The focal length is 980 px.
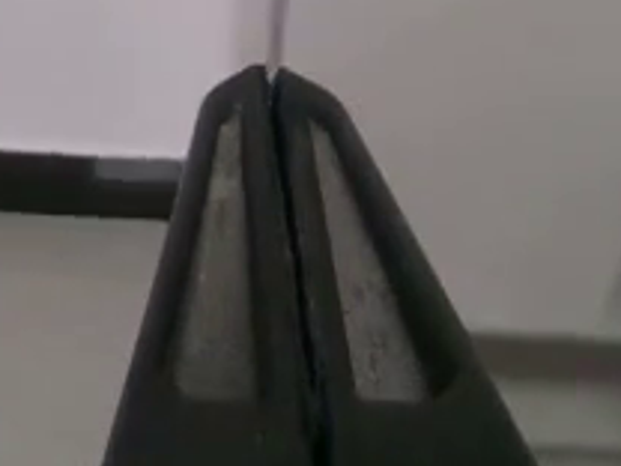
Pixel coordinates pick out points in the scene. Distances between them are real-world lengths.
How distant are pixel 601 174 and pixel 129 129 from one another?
348 mm

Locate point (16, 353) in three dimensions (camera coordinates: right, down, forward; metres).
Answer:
(-0.203, 0.083, 0.654)

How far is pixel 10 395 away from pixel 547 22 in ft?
1.35

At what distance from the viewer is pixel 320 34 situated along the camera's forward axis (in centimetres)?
44.2

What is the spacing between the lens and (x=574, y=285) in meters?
0.56

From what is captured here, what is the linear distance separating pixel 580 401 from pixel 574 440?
0.099ft

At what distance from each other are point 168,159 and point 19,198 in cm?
12.1

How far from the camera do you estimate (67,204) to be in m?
0.74

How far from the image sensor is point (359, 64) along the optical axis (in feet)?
1.49

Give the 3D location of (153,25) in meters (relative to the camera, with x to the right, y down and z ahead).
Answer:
(-0.110, -0.145, 0.659)

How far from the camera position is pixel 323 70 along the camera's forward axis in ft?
1.49

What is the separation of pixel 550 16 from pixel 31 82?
388 mm

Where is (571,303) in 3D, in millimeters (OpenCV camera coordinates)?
(145, 38, 574)

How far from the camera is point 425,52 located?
0.45m

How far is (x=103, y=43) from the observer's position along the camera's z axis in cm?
66.5

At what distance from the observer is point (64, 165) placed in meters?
0.72

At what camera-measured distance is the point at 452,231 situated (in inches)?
20.86
